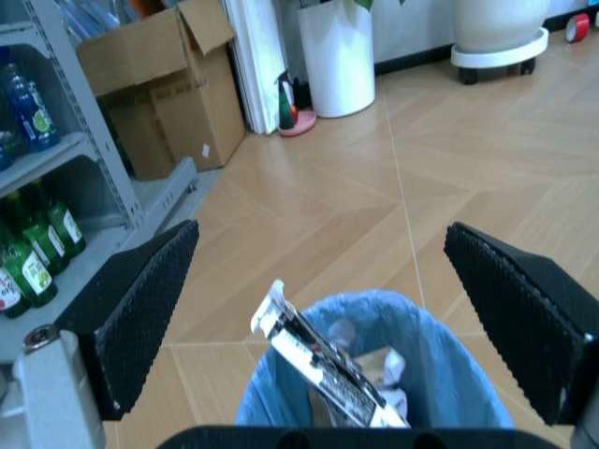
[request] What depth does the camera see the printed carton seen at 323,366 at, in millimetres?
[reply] 322 mm
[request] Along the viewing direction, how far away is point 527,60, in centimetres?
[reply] 134.9 cm
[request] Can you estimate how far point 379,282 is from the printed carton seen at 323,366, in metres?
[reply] 0.432 m
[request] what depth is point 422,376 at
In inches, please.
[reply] 13.0 in
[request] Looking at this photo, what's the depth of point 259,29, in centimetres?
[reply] 147.1 cm
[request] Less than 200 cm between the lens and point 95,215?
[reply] yes
